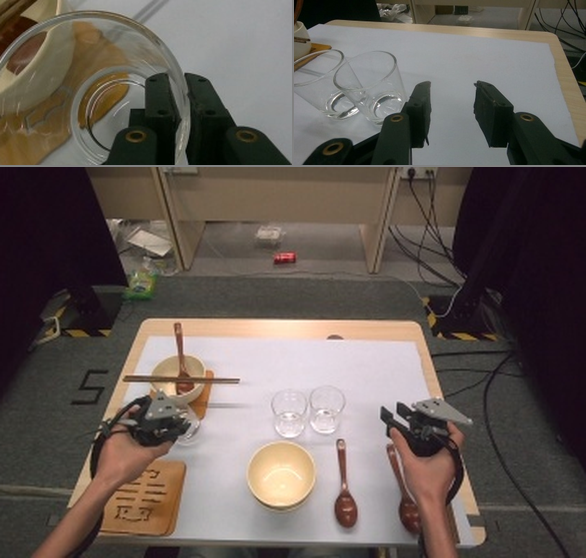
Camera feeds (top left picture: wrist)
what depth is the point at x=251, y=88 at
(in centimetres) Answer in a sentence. In this image, the depth of the point at x=251, y=88 is roughly 18.4 centimetres.
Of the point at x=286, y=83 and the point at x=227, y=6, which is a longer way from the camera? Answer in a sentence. As for the point at x=286, y=83 and the point at x=227, y=6, the farther away is the point at x=227, y=6.
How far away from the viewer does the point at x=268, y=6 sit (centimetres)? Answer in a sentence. The camera is separated from the point at x=268, y=6 by 20.5 centimetres.
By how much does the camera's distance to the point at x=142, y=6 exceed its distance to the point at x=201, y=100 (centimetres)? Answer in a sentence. Seen from the camera, the point at x=142, y=6 lies further off than the point at x=201, y=100 by about 14.4 centimetres.
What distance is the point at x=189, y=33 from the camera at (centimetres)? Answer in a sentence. Along the camera's viewing axis, the point at x=189, y=33 is 21.1 centimetres out.
